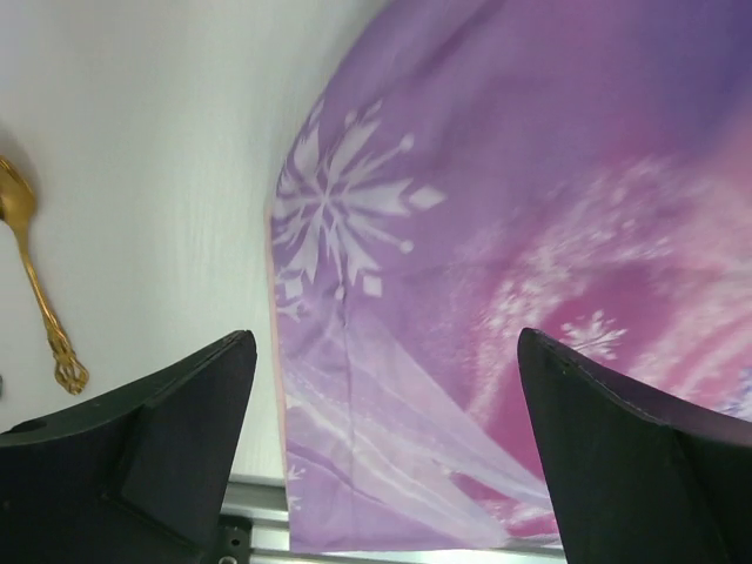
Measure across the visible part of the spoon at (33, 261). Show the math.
True span ≈ 15.0 cm
Edges: (2, 157), (73, 393)
Span in the image = √((73 - 2)² + (393 - 157)²) = 246 px
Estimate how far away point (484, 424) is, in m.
0.310
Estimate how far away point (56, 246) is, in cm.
26.5
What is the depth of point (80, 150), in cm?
24.7
